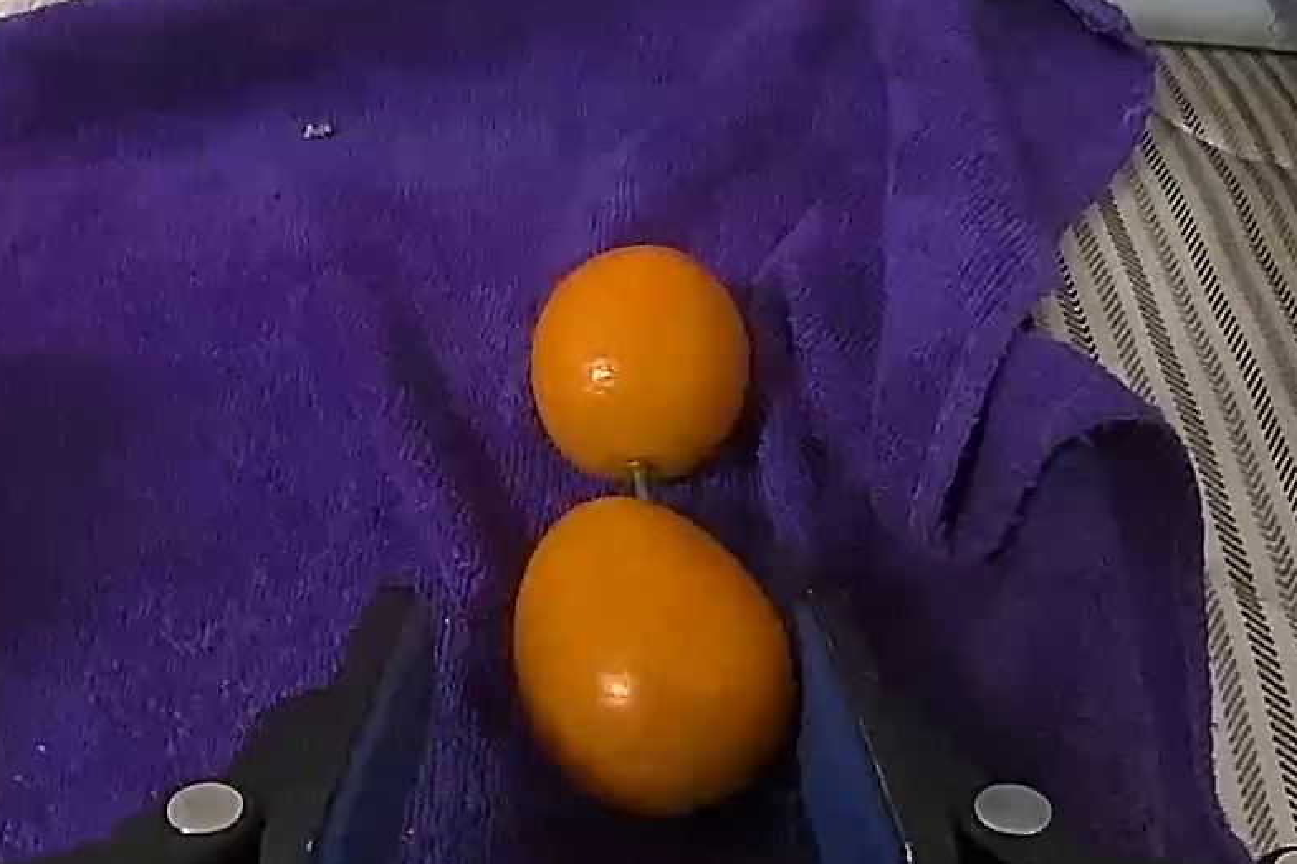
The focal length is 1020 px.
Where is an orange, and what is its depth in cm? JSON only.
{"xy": [647, 644], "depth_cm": 10.4}
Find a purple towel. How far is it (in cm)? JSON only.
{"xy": [151, 300], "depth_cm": 18.5}
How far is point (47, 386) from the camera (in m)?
0.175
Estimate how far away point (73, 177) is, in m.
0.212
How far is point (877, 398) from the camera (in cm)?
13.2
